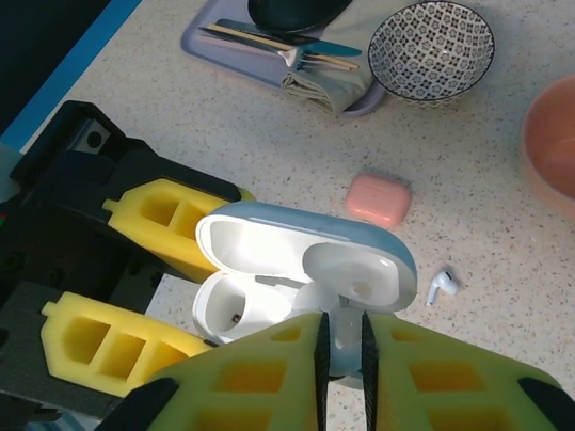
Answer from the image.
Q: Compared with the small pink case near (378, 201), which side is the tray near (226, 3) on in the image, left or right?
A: left
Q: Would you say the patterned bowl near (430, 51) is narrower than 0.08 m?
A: No.
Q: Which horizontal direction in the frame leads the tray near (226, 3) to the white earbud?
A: right
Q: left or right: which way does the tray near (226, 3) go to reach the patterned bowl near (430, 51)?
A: right
